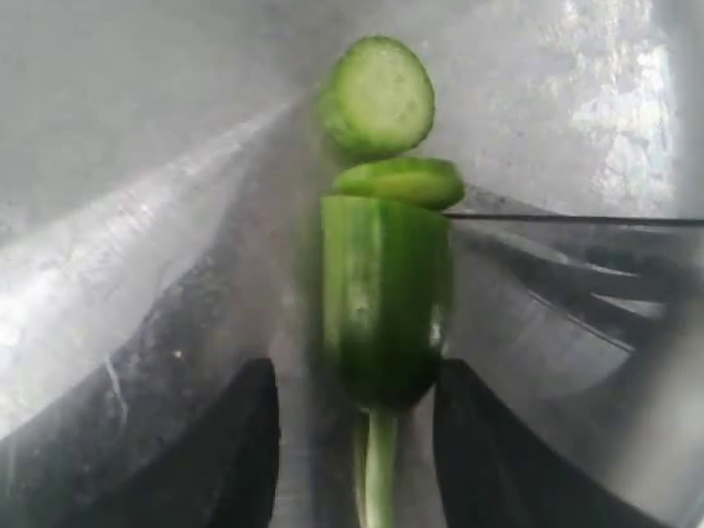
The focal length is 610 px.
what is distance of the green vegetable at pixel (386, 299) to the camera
Approx. 10.8 cm

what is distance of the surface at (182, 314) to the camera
Approx. 12.2 cm

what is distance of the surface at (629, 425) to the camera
Approx. 15.1 cm

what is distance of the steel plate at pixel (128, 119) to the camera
Approx. 12.5 cm

